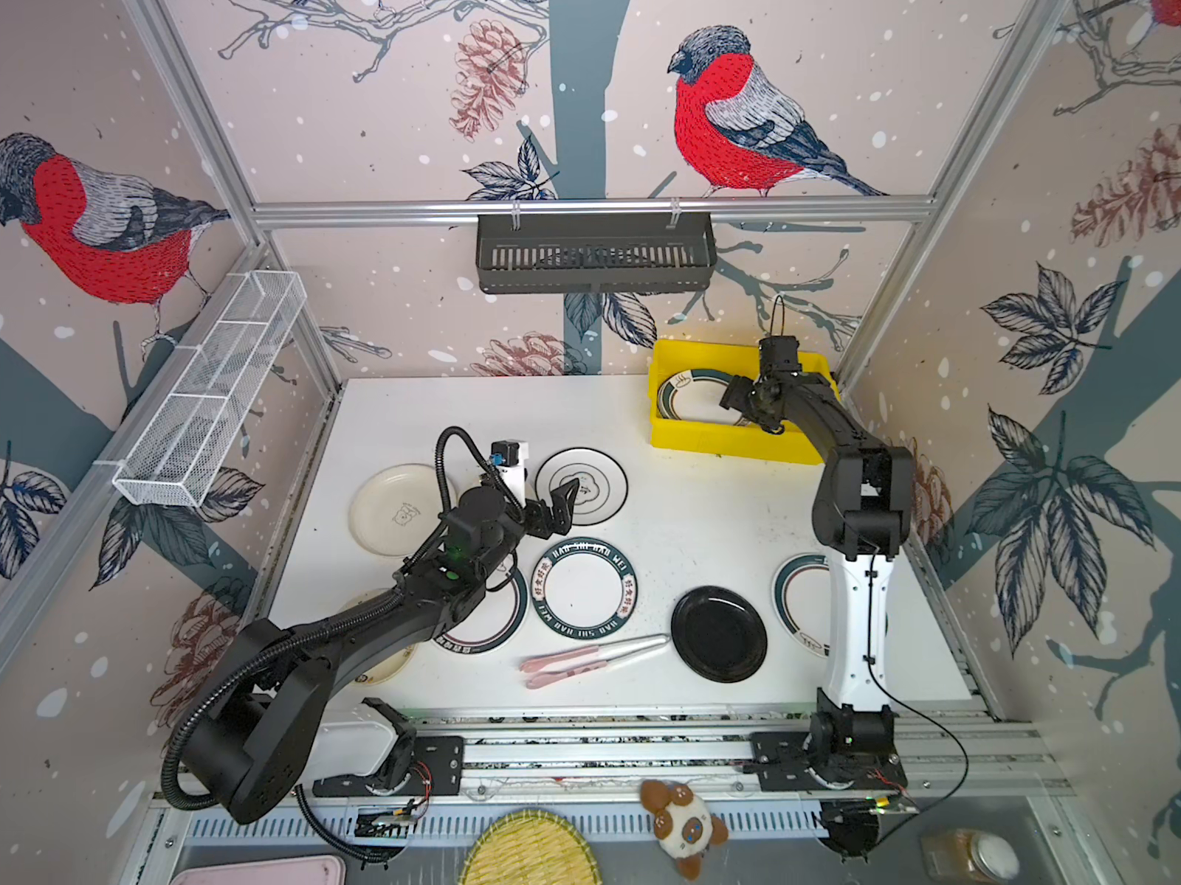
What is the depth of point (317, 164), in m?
0.925
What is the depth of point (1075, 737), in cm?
76.2
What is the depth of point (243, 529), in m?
0.971
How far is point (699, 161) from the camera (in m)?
0.938
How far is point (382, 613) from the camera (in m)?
0.538
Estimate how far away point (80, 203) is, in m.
0.650
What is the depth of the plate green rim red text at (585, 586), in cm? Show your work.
Physical size: about 17.4 cm
Opposite edges: (585, 535), (585, 637)
Size in the image = 637 - 535 = 102 px
Focal length: about 540 px
Distance from the camera = focal length * physical size / size in the image = 540 * 17.4 / 102 = 92.1 cm
